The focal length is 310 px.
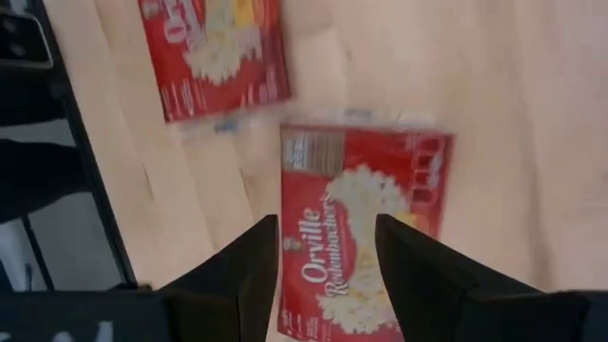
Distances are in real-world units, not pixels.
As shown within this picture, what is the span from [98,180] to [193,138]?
118 mm

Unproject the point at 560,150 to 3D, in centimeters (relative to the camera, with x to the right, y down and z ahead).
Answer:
(13.9, -1.2, 16.3)

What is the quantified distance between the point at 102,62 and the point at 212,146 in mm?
123

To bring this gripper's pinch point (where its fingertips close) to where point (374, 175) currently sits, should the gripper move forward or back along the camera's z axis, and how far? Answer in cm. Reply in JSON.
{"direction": "forward", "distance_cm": 7.7}

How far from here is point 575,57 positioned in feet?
0.50

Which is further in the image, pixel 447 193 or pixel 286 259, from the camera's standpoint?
pixel 286 259

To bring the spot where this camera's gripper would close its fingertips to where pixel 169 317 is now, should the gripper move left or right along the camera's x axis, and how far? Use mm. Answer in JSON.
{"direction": "left", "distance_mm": 26}

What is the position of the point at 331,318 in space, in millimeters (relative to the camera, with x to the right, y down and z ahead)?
(20, 101, 213)

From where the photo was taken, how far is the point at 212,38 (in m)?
0.20

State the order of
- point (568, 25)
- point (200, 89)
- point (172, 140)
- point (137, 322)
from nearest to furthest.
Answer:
point (137, 322) → point (568, 25) → point (200, 89) → point (172, 140)

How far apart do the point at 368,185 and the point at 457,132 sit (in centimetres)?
6.0

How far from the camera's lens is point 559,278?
17.6cm

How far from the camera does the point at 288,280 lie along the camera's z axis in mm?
216

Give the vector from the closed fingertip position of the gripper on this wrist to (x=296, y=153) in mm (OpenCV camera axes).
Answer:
(-14, -31, 88)

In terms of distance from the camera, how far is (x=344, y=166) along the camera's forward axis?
19.0 cm

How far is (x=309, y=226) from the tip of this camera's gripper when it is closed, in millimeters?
96

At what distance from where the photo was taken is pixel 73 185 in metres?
0.29

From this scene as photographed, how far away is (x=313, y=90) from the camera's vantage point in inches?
7.87

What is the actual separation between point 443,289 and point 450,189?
0.14 m

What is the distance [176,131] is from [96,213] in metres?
0.13

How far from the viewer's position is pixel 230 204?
0.786 ft

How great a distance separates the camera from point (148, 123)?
9.82 inches

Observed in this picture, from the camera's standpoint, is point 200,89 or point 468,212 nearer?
point 468,212

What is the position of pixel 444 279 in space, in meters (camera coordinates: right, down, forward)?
(0.030, 0.023, 0.065)

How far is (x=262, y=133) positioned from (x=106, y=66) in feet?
0.49

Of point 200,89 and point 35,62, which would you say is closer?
point 200,89

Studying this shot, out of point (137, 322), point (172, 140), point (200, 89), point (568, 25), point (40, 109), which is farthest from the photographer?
point (40, 109)
